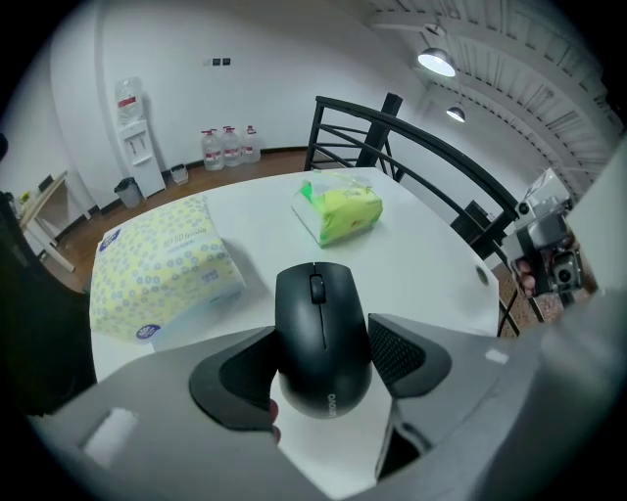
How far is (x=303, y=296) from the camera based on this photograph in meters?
0.098

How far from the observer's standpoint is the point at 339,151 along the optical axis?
2.664 metres

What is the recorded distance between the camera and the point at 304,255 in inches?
8.07

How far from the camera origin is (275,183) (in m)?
0.304

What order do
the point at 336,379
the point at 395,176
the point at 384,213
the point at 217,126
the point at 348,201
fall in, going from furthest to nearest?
the point at 395,176 > the point at 217,126 > the point at 384,213 > the point at 348,201 > the point at 336,379

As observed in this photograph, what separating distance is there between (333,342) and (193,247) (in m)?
0.116

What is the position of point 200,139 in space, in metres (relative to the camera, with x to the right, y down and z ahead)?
(-1.515, -1.402, 1.356)

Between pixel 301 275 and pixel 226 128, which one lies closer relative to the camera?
pixel 301 275

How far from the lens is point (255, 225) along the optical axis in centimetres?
21.8

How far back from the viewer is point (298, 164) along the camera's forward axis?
7.025ft

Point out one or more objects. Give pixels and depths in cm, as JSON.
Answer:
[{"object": "black computer mouse", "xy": [318, 333], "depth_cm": 8.6}, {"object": "white table", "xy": [431, 263], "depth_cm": 26.0}]

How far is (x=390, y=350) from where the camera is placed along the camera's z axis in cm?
7.6

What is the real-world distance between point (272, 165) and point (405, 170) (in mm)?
1851

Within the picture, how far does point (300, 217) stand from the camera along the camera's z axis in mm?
245

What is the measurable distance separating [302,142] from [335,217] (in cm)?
283.1

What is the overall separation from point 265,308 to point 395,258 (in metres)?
0.221

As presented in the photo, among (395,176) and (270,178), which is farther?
(395,176)

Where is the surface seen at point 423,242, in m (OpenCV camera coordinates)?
(0.244, -0.012, 0.298)
